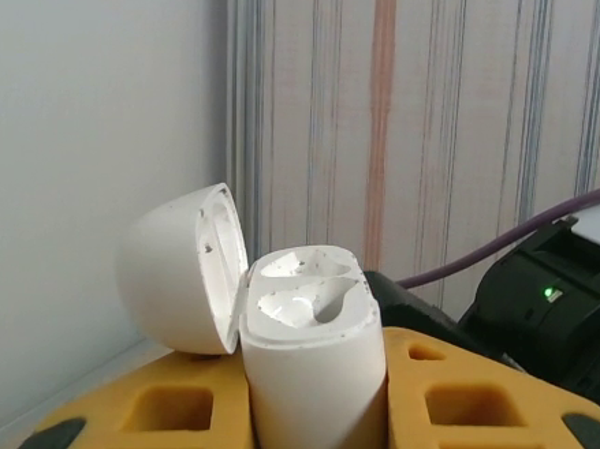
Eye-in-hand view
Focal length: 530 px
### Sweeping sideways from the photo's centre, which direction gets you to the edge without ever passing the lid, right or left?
right

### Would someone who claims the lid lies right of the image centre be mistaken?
yes

